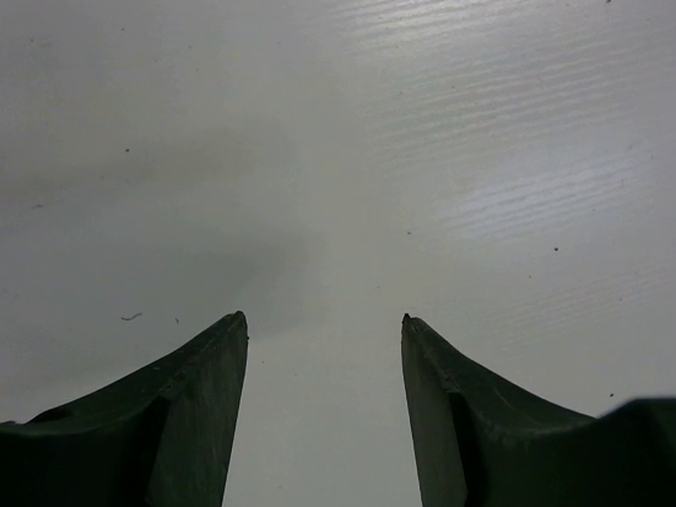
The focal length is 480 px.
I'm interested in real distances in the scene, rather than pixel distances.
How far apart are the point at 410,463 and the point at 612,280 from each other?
0.523 ft

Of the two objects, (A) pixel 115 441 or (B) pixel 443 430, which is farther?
(B) pixel 443 430

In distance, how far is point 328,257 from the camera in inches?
9.01

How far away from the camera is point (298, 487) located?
293mm

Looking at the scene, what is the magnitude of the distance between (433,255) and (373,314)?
4.3 centimetres

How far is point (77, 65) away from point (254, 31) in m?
0.067

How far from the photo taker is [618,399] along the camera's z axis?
296 millimetres

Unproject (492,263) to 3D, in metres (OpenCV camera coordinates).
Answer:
(0.078, 0.005, 0.242)

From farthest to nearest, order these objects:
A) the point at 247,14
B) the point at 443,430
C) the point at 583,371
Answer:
the point at 583,371
the point at 247,14
the point at 443,430

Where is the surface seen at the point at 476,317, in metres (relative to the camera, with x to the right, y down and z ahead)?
(0.074, 0.034, 0.255)

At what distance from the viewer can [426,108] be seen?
0.202 meters

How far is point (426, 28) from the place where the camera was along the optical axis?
0.616ft

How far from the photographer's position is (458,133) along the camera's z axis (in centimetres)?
21.0

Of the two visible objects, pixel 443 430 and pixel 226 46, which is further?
pixel 226 46

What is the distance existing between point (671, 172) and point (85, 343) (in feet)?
0.977

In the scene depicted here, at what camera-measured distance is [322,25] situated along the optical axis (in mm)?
182

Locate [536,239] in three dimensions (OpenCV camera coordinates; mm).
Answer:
(100, -7, 239)

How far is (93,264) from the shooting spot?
0.216 m

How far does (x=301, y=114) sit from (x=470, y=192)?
8.5 cm

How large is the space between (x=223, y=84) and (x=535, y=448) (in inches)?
6.98

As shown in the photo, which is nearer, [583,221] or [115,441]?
[115,441]

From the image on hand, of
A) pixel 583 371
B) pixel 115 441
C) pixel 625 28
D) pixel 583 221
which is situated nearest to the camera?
pixel 115 441

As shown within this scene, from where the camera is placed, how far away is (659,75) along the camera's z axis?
210 mm
